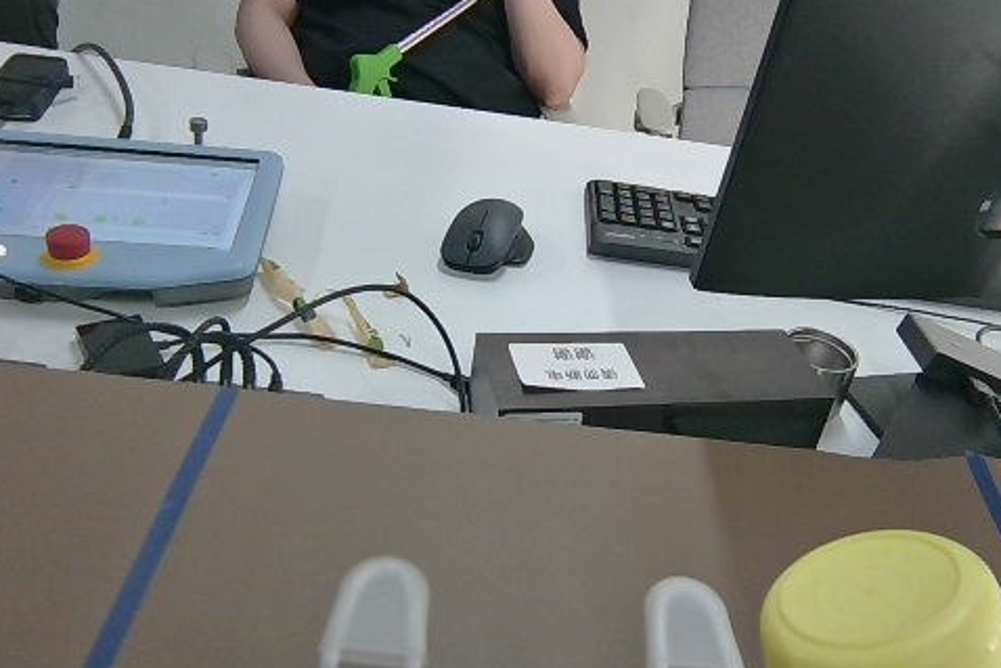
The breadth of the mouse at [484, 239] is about 7.6 centimeters.
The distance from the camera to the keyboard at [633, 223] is 91.5 centimeters.
